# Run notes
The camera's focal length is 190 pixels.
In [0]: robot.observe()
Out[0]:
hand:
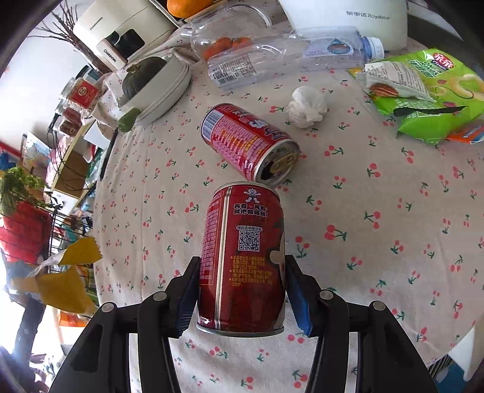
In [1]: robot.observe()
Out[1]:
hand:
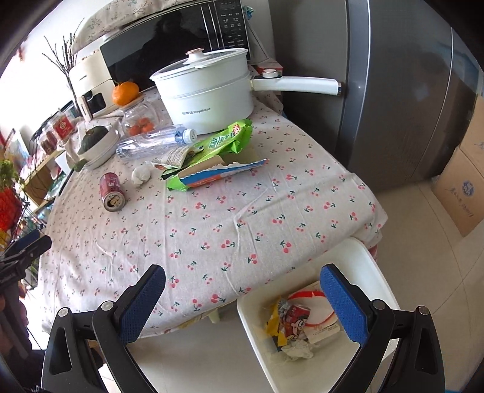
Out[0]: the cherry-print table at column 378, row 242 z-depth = 11.4 cm
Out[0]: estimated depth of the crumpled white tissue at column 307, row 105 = 14.4 cm
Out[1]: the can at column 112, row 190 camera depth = 29.5 cm
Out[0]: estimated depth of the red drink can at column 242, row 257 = 9.1 cm
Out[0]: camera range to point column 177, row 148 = 24.2 cm
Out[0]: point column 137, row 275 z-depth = 20.4 cm
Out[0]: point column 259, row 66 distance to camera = 17.5 cm
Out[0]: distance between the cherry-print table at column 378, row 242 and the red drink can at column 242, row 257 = 10.6 cm
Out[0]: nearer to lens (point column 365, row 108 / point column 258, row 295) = point column 258, row 295
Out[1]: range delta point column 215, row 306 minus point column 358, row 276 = -6.9 cm
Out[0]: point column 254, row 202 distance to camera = 10.4 cm
